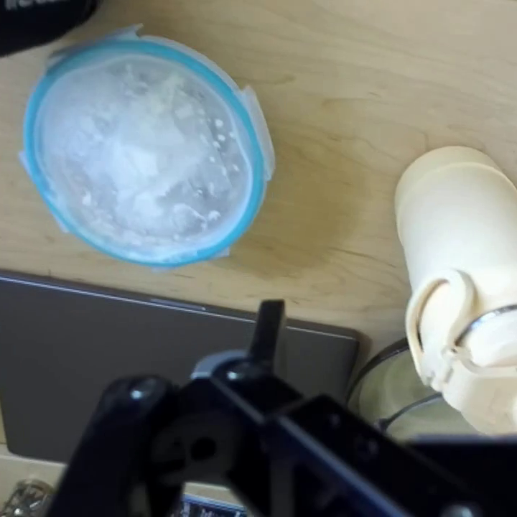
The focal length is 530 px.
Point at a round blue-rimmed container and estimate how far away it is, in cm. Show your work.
Pixel: (147, 151)
Edge pixels: (32, 92), (259, 206)
Span in the image = √((259 − 32)² + (206 − 92)²) = 254 px
Physical span ≈ 16.1 cm
Depth = focal length × physical span ÷ span in the image = 530 × 16.1 ÷ 254 = 33.6 cm
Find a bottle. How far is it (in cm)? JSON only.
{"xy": [473, 222], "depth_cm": 31.1}
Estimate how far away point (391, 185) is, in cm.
44.7
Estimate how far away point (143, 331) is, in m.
0.510
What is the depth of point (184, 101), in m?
0.341
